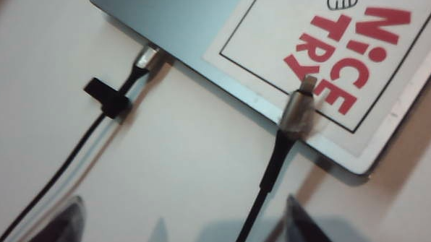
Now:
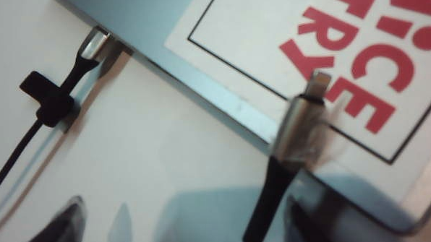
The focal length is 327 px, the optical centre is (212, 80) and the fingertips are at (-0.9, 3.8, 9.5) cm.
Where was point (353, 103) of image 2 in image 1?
[330, 96]
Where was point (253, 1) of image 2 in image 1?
[265, 28]
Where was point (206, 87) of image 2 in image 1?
[233, 87]
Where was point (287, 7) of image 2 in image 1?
[289, 33]
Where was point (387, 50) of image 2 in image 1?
[353, 62]
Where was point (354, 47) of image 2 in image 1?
[332, 60]
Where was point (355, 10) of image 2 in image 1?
[333, 36]
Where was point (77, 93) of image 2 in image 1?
[130, 94]
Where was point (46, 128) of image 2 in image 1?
[107, 120]
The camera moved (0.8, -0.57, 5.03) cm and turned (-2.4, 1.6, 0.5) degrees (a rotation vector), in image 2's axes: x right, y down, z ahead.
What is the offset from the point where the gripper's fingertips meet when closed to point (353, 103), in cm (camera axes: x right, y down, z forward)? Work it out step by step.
Same point in image 1: (330, 96)
Lens distortion: small
With the camera's turn undone = (330, 96) rotated by (2.4, -1.6, -0.5) degrees = (320, 81)
Parallax in x = 320 - 353 = -33 px
Pixels from centre = 320 - 212 = 108 px
Depth = (focal length * move right - pixels from centre * move ahead) / parallax = (327 * 0.8 - 108 * 5.03) / (-33) = (261.6 - 543.24) / (-33) = -281.64 / (-33) = 8.5 cm
Right of the camera = (x - centre x) * depth / focal length = (353 - 212) * 8.5 / 327 = 3.7 cm
Down from the camera = (y - centre y) * depth / focal length = (103 - 80) * 8.5 / 327 = 0.6 cm
From the fingertips = (right, down, depth) - fingertips = (3.7, 0.6, 8.5) - (-0.9, 3.8, 9.5) = (4.6, -3.2, -1.0) cm
Between the fingers? no
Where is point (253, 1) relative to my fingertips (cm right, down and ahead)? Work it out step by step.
Same point in image 1: (265, 28)
Lens distortion: small
With the camera's turn undone = (265, 28) rotated by (2.4, -1.6, -0.5) degrees = (256, 14)
Parallax in y = 14 - 1 = 13 px
Pixels from centre = 14 - 80 = -66 px
Depth = (focal length * move down - pixels from centre * move ahead) / parallax = (327 * (-0.57) - (-66) * 5.03) / 13 = (-186.39 - (-331.98)) / 13 = 145.59 / 13 = 11.2 cm
Right of the camera = (x - centre x) * depth / focal length = (253 - 212) * 11.2 / 327 = 1.4 cm
Down from the camera = (y - centre y) * depth / focal length = (1 - 80) * 11.2 / 327 = -2.7 cm
From the fingertips = (right, down, depth) - fingertips = (1.4, -2.7, 11.2) - (-0.9, 3.8, 9.5) = (2.3, -6.5, 1.7) cm
Between the fingers? no
